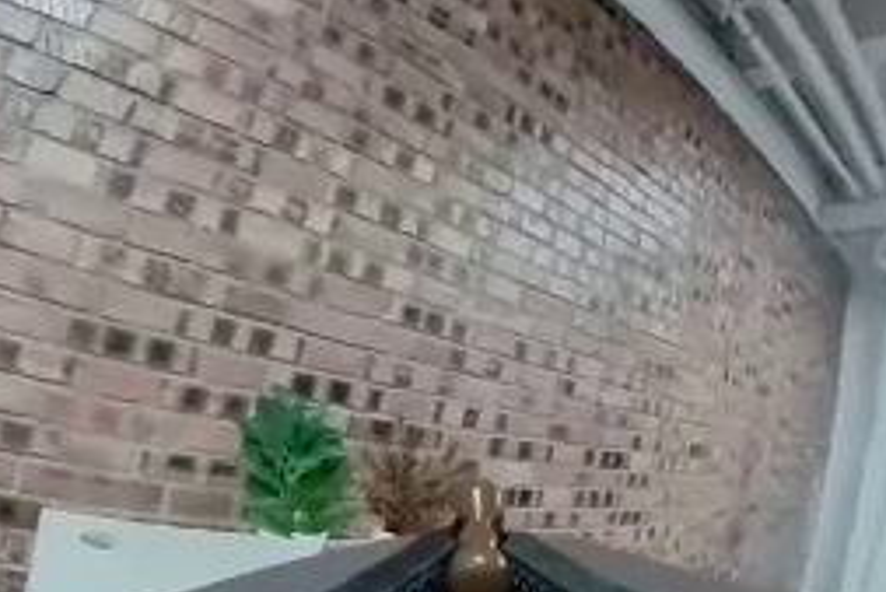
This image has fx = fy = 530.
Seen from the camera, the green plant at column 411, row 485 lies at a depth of 32.8 inches.
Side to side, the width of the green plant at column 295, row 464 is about 6.2 inches.
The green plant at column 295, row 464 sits 28.6 inches from the camera.
